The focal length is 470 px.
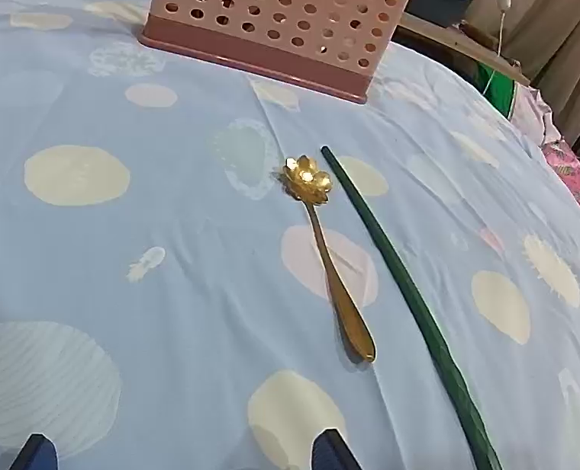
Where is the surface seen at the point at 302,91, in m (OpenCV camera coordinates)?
(0.013, -0.106, 0.336)

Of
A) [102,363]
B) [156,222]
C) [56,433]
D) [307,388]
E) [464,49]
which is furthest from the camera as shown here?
[464,49]

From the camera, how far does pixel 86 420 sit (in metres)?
0.11

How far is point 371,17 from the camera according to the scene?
0.33m

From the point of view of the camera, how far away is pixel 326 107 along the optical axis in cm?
32.7

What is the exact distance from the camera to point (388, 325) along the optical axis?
7.40 inches

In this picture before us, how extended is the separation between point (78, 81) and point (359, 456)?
24.4 centimetres

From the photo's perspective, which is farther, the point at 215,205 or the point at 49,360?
the point at 215,205

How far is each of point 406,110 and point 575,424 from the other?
11.15 inches

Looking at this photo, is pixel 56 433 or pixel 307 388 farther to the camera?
pixel 307 388

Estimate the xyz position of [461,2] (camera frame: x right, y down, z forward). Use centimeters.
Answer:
(37.2, -48.1, 83.9)

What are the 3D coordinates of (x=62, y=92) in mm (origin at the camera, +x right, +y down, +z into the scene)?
(-122, -85, 234)

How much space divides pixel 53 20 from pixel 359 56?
238mm

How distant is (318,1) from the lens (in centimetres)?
31.6

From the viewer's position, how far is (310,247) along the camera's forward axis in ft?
0.68

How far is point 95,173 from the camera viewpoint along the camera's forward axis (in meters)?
0.19

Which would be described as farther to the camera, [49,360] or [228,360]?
[228,360]

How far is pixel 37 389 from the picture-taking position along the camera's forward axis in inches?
4.47

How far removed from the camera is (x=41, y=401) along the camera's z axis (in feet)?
0.36

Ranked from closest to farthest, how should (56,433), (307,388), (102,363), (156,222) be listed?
(56,433)
(102,363)
(307,388)
(156,222)

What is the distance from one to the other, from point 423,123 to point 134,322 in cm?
32.0

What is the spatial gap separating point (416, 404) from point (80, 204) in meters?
0.15

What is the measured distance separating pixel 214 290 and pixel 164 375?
0.136 ft
